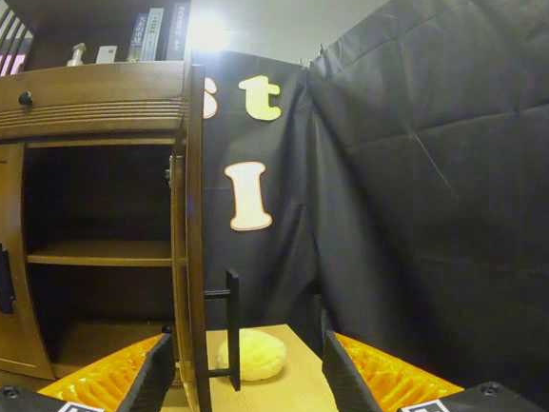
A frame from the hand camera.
Work out how far the surface at (x=269, y=30) is from the camera's viewpoint.
A) 0.78m
B) 0.41m
C) 1.46m
C) 1.46m

Is the surface at (x=269, y=295) in front of the surface at (x=169, y=73), as seen from the camera?
A) No
B) Yes
A) No

Determine the distance from the surface at (x=99, y=256) to the surface at (x=303, y=355).
A) 0.64m
B) 0.29m
A) 0.64m

Say whether the surface at (x=215, y=172) sits closer to the lens than the surface at (x=303, y=355) does.
A) No
B) Yes
A) No

